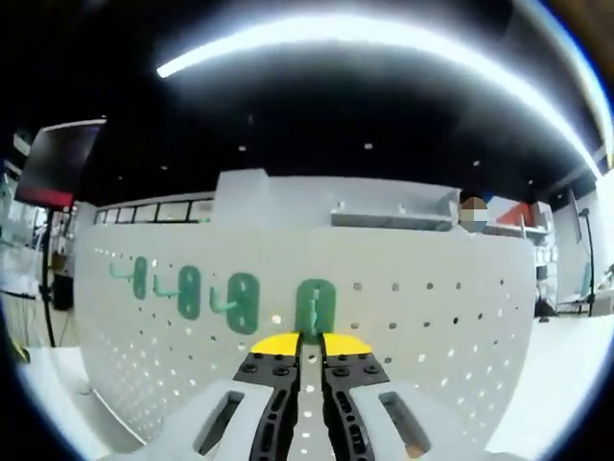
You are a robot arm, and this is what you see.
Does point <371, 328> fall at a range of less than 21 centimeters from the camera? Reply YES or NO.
YES
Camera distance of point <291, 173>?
285.1 centimeters
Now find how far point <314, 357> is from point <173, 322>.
12.5 centimeters
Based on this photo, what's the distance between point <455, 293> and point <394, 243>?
6.0 centimeters
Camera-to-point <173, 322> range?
13.8 centimeters
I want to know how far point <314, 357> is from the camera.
11.8 centimeters
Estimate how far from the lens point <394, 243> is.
12.8 centimeters
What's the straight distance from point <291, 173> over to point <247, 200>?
74.5 centimeters
